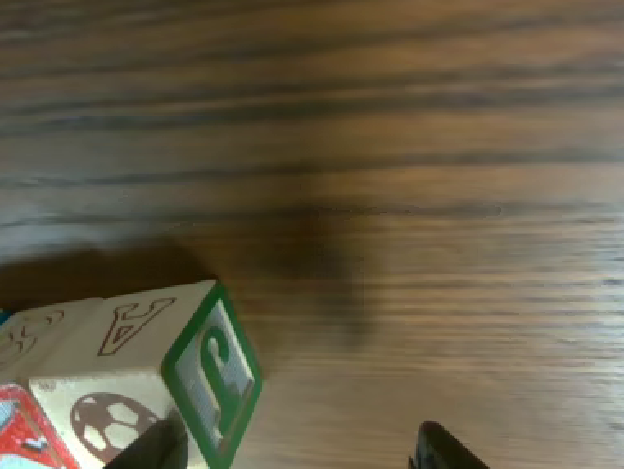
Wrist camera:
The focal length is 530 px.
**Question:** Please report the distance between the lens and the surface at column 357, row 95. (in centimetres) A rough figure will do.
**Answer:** 9 cm.

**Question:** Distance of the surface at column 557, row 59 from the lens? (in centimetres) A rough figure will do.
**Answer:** 8 cm.

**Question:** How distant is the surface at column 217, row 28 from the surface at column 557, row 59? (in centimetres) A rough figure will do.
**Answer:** 5 cm.

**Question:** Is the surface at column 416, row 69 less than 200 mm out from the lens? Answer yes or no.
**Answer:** Yes.

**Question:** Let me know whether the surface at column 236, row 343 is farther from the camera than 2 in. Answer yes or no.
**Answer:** Yes.

